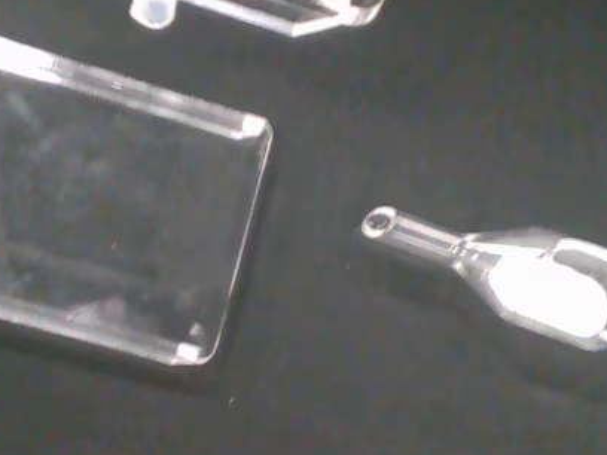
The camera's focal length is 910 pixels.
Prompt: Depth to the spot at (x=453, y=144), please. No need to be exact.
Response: approximately 36 centimeters

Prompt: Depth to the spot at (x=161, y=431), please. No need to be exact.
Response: approximately 30 centimeters

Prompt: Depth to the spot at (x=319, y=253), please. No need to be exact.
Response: approximately 33 centimeters

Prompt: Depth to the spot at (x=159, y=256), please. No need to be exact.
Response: approximately 32 centimeters

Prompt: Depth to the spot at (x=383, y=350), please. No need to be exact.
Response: approximately 32 centimeters

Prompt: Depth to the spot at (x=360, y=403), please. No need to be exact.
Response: approximately 31 centimeters

